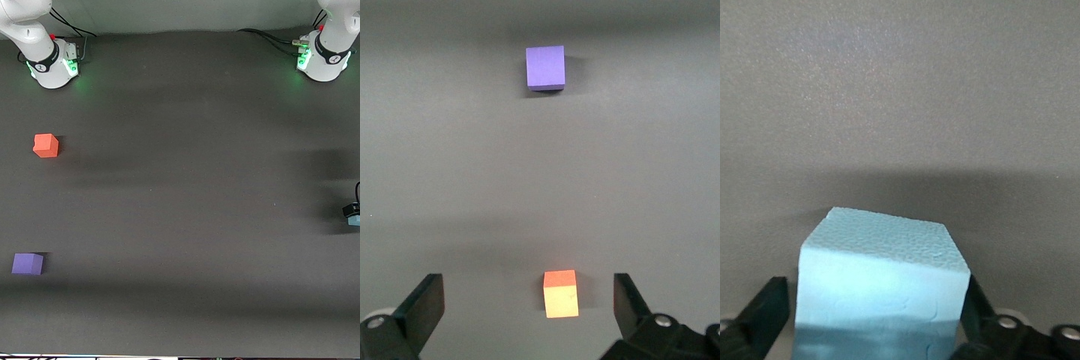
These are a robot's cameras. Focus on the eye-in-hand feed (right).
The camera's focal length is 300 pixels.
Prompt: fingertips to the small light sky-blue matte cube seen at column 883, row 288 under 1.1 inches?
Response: no

